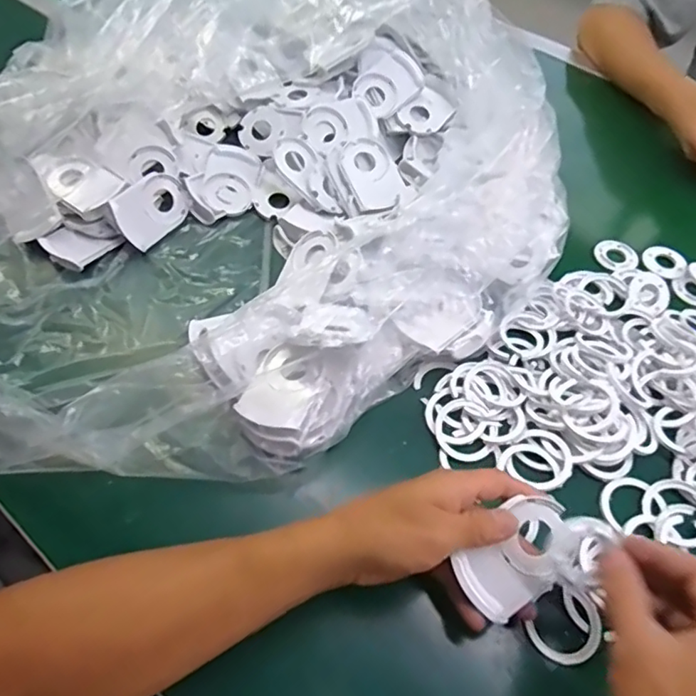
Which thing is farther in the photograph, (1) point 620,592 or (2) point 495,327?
(2) point 495,327

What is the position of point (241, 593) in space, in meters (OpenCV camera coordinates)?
(-0.065, 0.150, 0.336)

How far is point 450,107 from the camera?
2.101ft

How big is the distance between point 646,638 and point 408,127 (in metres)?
0.544

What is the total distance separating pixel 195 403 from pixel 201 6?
1.446 feet

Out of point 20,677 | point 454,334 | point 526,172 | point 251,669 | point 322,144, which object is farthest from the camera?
point 322,144

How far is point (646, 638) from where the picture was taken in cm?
28.7

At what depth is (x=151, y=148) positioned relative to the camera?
0.588m

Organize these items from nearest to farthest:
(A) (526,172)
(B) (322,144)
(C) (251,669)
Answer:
(C) (251,669), (A) (526,172), (B) (322,144)

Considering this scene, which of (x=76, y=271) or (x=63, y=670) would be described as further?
(x=76, y=271)

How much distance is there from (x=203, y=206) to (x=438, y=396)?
12.81 inches

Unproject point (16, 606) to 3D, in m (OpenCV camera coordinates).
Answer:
(-0.190, 0.148, 0.315)

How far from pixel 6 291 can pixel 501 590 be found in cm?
51.7

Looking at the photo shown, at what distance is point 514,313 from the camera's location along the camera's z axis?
52.0cm

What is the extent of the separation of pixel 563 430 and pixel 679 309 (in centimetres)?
20.5

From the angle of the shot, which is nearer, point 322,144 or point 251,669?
point 251,669

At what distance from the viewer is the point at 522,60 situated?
0.600m

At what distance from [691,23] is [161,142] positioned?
73.4cm

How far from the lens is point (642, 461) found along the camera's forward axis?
1.468ft

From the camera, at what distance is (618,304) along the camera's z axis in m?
0.537

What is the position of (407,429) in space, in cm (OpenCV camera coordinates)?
(5.0, 6.9, 46.6)

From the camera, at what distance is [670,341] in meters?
0.505

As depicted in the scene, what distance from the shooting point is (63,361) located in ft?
1.600
